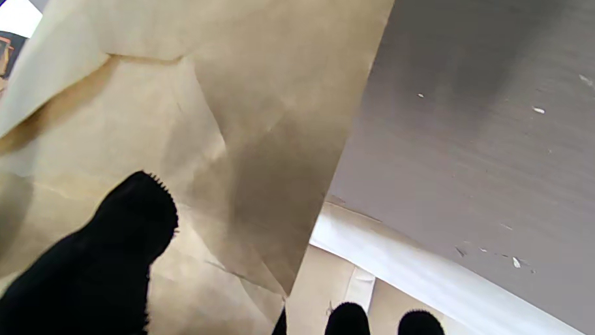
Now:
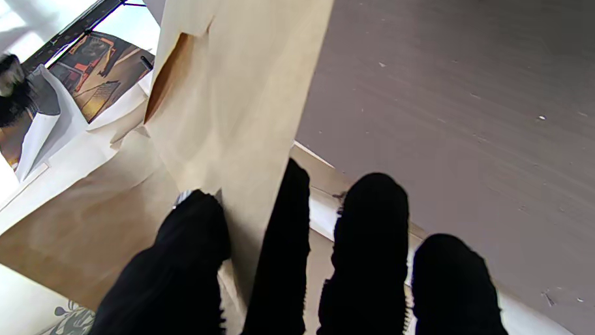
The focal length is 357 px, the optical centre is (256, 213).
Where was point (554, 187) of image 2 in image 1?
[442, 156]
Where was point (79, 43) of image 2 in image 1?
out of view
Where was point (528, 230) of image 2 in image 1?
[430, 196]
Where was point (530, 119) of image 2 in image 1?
[409, 98]
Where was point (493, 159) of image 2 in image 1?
[388, 135]
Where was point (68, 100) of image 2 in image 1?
out of view
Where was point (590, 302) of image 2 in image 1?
[492, 251]
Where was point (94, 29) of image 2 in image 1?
out of view
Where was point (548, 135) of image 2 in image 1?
[427, 111]
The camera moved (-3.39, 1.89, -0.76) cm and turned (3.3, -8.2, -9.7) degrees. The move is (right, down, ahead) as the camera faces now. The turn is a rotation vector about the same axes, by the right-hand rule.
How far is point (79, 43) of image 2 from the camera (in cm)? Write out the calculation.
Same point in image 1: out of view, so can't triangulate
Depth by eye ≈ 326.7 cm
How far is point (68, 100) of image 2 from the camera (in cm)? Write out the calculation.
Same point in image 1: out of view, so can't triangulate
Depth by eye ≈ 279.8 cm
